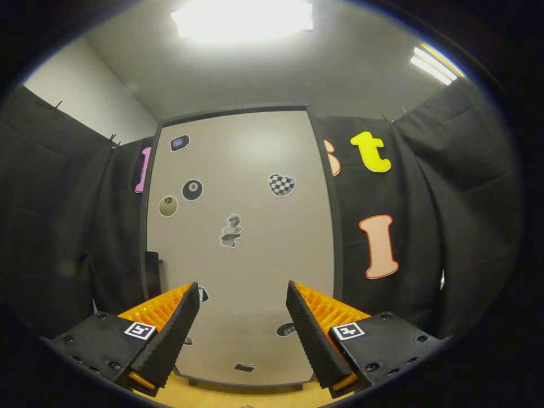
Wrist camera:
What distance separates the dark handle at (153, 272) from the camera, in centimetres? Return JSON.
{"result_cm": 27.0}
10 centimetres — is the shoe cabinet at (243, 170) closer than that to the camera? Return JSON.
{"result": false}
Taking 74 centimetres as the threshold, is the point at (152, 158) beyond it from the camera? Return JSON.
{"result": false}
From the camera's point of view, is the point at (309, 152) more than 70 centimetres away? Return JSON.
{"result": false}
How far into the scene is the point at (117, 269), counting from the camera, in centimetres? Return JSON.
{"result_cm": 66.1}
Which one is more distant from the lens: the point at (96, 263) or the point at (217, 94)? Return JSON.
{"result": "point at (217, 94)"}
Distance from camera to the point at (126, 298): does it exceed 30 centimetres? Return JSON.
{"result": true}
